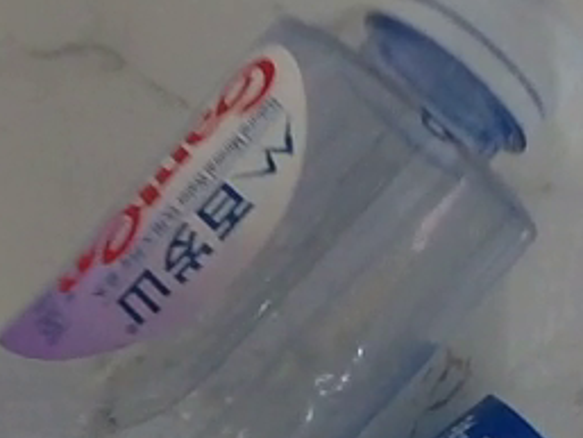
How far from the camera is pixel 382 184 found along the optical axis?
0.132 m

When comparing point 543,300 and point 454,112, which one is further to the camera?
point 543,300

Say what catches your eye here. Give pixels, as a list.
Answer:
- clear bottle (216, 384)

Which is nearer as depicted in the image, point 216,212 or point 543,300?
point 216,212

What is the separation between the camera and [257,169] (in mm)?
127

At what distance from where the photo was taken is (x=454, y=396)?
0.607ft

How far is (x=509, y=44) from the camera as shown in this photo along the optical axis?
145mm

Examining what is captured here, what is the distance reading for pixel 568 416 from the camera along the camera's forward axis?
0.609 feet

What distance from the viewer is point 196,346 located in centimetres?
13.2

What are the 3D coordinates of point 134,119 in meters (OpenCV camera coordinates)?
(-0.031, -0.020, 0.173)

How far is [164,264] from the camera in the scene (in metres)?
0.126

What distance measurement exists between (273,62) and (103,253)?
38 millimetres

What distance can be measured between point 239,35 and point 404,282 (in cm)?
6.3

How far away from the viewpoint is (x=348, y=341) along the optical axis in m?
0.140

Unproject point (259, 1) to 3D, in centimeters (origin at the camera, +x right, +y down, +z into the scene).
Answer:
(-0.6, -4.3, 17.3)

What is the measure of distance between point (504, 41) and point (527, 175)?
0.044 m

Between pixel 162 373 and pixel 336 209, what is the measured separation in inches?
1.41
